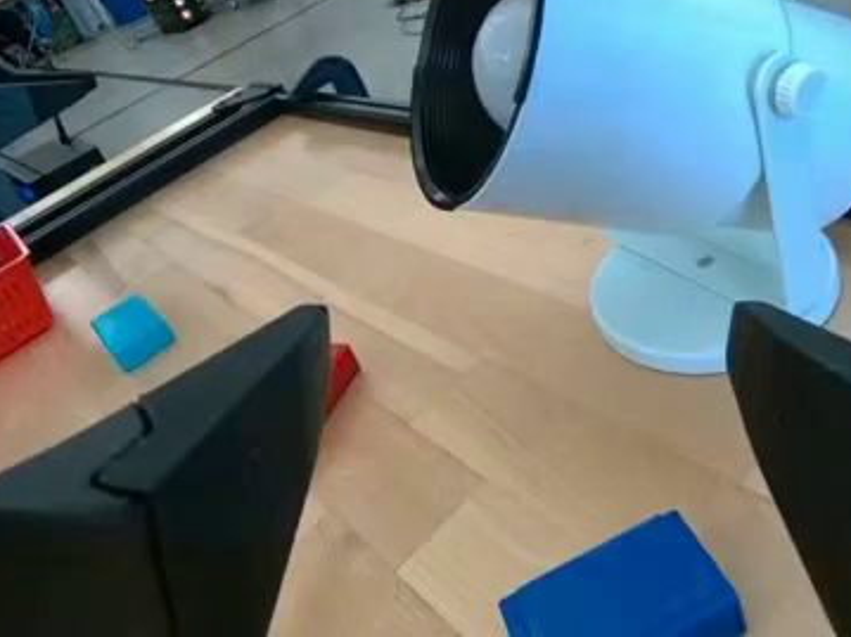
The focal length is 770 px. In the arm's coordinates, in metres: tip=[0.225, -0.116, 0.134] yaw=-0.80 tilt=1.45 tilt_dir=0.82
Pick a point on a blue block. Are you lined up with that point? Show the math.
Blue block: at (624, 578)
Where the gripper would land, going straight down: below the image
Offset right in the image ≈ -0.014 m
Offset up in the image ≈ 0.060 m
Image right, in the arm's axes = (cos(yaw), sin(yaw)) = (cos(-0.80), sin(-0.80)) = (0.697, -0.717)
Image up, in the arm's axes = (-sin(yaw), cos(yaw)) = (0.717, 0.697)
Move = offset right × image right + offset up × image up = -0.014 × (0.697, -0.717) + 0.060 × (0.717, 0.697) = (0.033, 0.052) m
Target = tip + move = (0.225, -0.116) + (0.033, 0.052) = (0.258, -0.064) m
Distance to move = √(0.033² + 0.052²) = 0.062 m
Lined up (within 0.02 m)? 0.062 ≥ 0.02, so no
